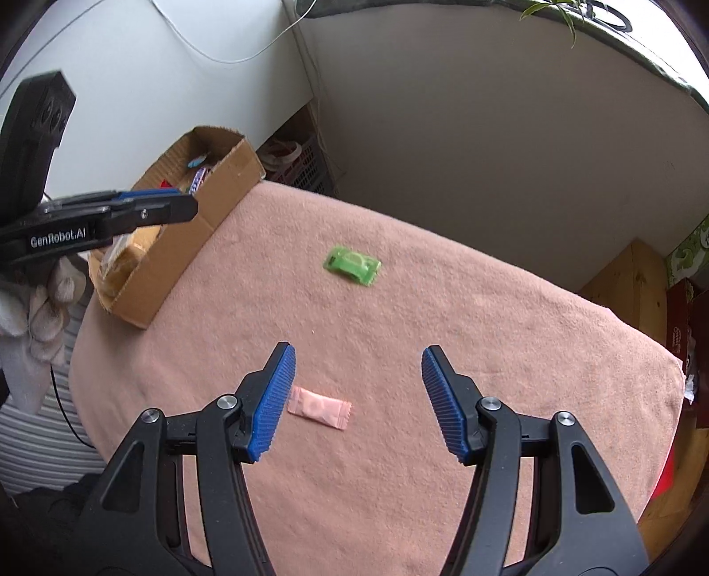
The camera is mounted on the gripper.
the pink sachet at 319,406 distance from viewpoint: 19.0 centimetres
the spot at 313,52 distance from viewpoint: 49.2 centimetres
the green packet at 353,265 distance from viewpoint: 23.5 centimetres
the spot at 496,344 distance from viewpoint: 19.0 centimetres
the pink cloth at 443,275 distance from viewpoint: 22.2 centimetres
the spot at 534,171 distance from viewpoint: 50.6 centimetres
